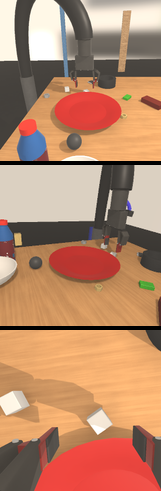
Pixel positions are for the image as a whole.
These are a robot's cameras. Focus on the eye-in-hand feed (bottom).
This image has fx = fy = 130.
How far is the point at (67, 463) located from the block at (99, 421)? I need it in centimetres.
Roughly 7.2 centimeters in a straight line.
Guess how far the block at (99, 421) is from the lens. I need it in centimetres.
The depth is 16.0 centimeters.
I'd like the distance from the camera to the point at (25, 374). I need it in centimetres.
Roughly 18.4 centimeters.
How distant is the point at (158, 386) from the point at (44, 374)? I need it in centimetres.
About 15.2 centimeters.
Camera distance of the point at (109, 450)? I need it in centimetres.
I'd say 17.1 centimeters.
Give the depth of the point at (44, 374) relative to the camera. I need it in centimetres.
Around 18.1 centimeters.
